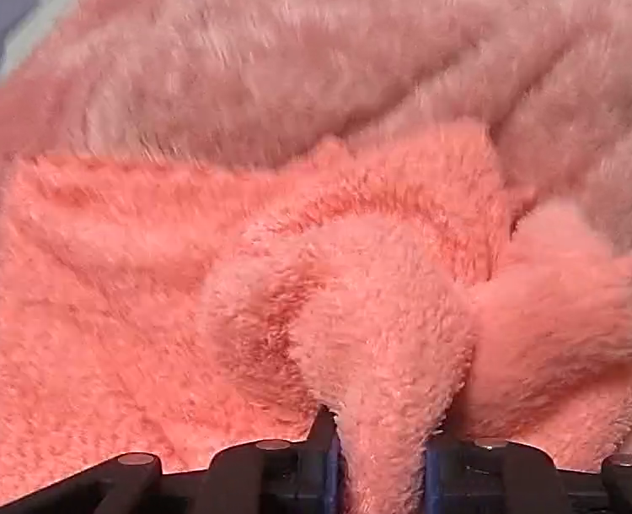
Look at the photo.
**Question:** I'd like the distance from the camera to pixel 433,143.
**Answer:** 169 mm

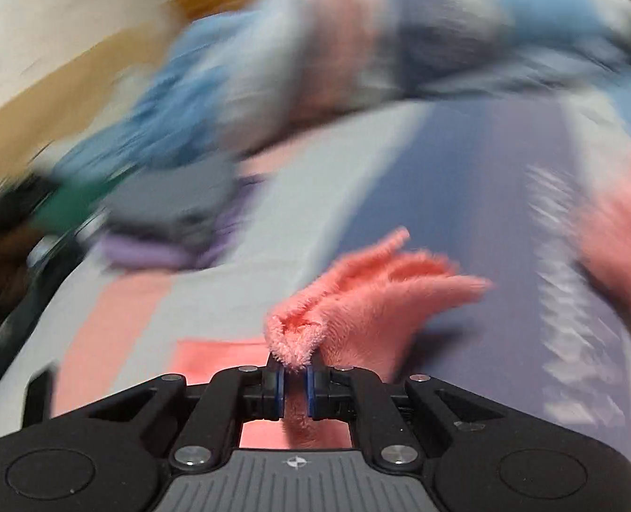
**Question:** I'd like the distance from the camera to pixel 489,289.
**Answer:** 265 mm

